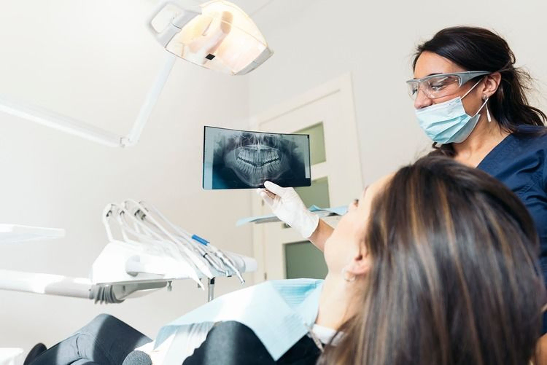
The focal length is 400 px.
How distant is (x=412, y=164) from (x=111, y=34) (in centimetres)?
197

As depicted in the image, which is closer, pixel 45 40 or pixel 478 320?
pixel 478 320

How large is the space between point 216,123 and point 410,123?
1201 mm

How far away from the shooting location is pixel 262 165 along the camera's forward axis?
126 cm

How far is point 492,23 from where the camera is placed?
67.9 inches

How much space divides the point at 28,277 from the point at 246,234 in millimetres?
1510

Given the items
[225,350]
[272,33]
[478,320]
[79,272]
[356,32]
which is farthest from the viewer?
[272,33]

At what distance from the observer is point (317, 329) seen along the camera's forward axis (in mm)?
712

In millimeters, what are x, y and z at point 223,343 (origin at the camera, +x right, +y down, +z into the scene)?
(-87, 279, 685)

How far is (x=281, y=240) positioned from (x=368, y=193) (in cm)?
163

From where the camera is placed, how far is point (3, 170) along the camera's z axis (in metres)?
1.62

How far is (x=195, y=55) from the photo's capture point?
1048 millimetres

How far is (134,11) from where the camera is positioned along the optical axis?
7.50ft

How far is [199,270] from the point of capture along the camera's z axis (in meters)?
1.24

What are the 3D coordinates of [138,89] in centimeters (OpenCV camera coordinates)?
(-74, -51, 218)

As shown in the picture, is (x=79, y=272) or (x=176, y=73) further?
(x=176, y=73)

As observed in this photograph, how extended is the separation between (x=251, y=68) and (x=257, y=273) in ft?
5.39

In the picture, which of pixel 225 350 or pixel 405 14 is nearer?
pixel 225 350

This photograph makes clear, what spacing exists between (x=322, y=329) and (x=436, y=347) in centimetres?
22

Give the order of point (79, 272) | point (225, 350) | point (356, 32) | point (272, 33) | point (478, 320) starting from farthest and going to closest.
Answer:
point (272, 33) → point (356, 32) → point (79, 272) → point (225, 350) → point (478, 320)

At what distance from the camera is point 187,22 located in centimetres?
93

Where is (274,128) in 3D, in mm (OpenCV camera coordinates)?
(7, -356, 2605)

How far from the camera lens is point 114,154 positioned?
6.44 ft
